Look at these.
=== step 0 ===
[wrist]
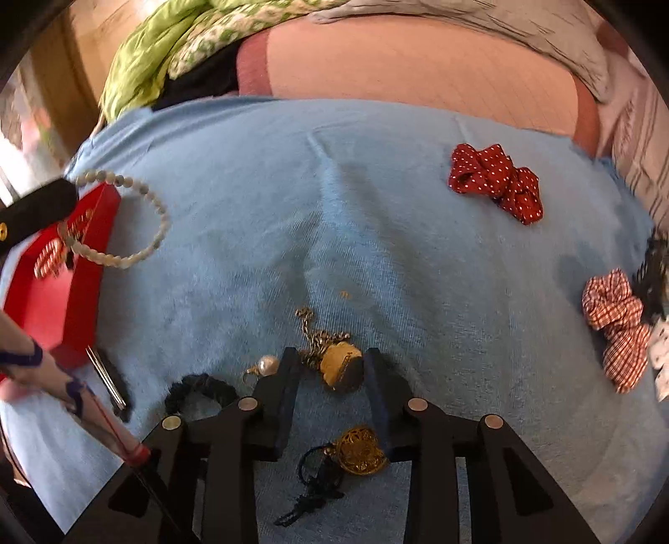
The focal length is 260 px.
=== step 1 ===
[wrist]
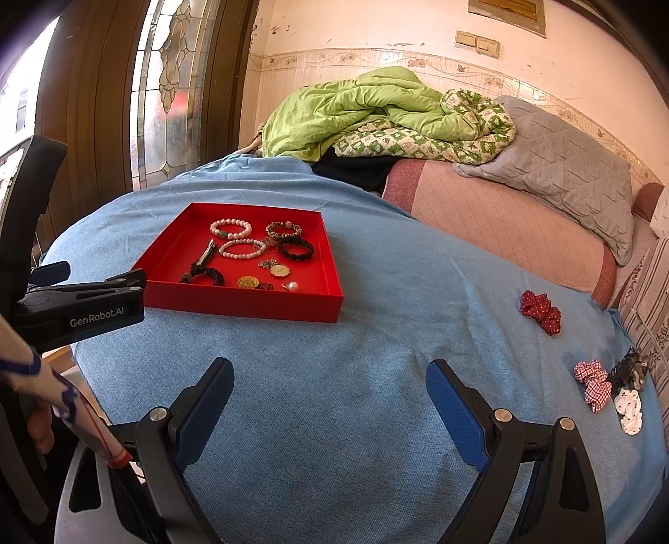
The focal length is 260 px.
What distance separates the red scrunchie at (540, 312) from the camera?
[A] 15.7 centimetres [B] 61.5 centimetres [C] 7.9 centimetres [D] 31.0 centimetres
D
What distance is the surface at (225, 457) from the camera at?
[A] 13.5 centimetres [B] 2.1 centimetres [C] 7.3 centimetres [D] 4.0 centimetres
A
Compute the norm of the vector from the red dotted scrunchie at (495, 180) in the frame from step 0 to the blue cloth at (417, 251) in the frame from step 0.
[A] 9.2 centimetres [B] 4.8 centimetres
A
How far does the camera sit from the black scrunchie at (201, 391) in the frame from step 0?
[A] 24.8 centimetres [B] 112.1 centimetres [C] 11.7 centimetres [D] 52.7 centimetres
C
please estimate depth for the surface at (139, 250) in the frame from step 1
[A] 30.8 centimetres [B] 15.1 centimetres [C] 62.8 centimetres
A
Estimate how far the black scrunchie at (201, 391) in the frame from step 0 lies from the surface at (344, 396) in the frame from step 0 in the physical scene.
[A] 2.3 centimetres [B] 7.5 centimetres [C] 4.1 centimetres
B
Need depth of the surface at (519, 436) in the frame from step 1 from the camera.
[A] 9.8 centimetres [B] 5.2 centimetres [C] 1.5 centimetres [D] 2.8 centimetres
B
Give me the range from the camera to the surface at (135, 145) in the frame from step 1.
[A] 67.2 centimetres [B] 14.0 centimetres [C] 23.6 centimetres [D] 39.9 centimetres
A
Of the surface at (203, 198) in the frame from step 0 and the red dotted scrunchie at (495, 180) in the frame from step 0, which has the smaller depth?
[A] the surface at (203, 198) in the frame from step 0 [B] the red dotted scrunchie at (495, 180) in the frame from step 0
B
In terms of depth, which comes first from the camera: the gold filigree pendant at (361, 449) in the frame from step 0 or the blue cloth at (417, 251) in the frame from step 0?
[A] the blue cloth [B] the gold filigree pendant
B
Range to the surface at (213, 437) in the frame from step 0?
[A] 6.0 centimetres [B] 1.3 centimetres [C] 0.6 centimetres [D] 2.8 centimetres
A
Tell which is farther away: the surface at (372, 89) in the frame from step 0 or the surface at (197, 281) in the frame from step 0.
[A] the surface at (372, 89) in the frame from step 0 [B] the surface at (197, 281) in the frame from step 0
A
